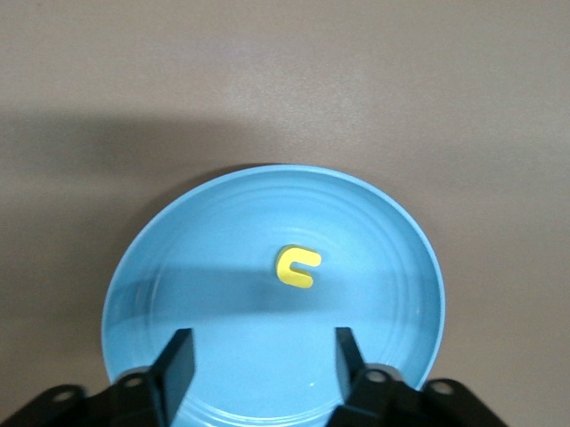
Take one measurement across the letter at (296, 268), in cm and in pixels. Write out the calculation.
Physical span: about 2.4 cm
Opposite edges: (291, 286), (303, 246)
Span in pixels = sqrt((303 - 291)^2 + (286 - 246)^2) = 42 px
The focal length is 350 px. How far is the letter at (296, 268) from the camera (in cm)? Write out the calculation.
Depth = focal length * physical span / span in pixels = 350 * 2.4 / 42 = 20.0 cm
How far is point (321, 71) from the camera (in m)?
0.190
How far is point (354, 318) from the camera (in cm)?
22.3
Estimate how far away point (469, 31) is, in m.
0.196
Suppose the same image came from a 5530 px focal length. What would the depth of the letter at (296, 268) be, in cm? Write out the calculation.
Depth = focal length * physical span / span in pixels = 5530 * 2.4 / 42 = 316.0 cm
